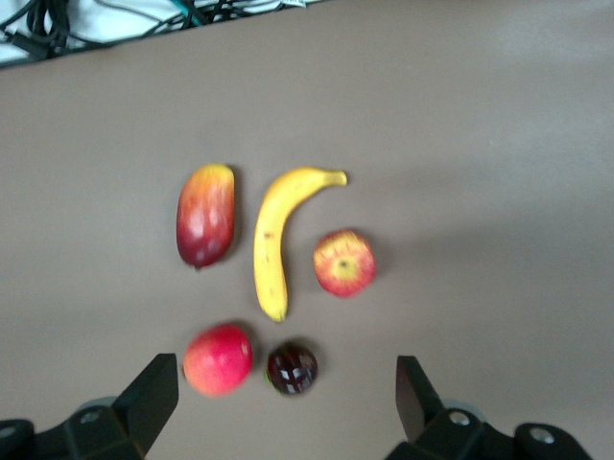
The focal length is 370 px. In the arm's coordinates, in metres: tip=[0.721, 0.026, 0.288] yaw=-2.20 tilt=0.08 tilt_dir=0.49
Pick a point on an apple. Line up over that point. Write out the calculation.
Apple: at (344, 264)
Spot straight below the gripper: (316, 280)
Error right in the image ≈ 0.030 m
Error up in the image ≈ 0.018 m
Image right, in the arm's axes = (cos(yaw), sin(yaw)) = (cos(-2.20), sin(-2.20)) = (-0.589, -0.808)
Image up, in the arm's axes = (-sin(yaw), cos(yaw)) = (0.808, -0.589)
Move = error right * image right + error up * image up = 0.030 * (-0.589, -0.808) + 0.018 * (0.808, -0.589) = (-0.003, -0.035) m
Target = tip + move = (0.721, 0.026) + (-0.003, -0.035) = (0.718, -0.009) m
Length of the move = sqrt((-0.003)^2 + (-0.035)^2) = 0.035 m
Lined up to begin with (within 0.02 m)? 0.035 >= 0.02, so no
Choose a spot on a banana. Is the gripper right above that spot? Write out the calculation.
Banana: at (271, 234)
Spot straight below the gripper: (316, 280)
Error right in the image ≈ -0.050 m
Error up in the image ≈ 0.049 m
Image right, in the arm's axes = (cos(yaw), sin(yaw)) = (cos(-2.20), sin(-2.20)) = (-0.589, -0.808)
Image up, in the arm's axes = (-sin(yaw), cos(yaw)) = (0.808, -0.589)
Move = error right * image right + error up * image up = -0.050 * (-0.589, -0.808) + 0.049 * (0.808, -0.589) = (0.069, 0.012) m
Target = tip + move = (0.721, 0.026) + (0.069, 0.012) = (0.790, 0.038) m
Length of the move = sqrt(0.069^2 + 0.012^2) = 0.070 m
Lined up (within 0.02 m)? 0.070 >= 0.02, so no
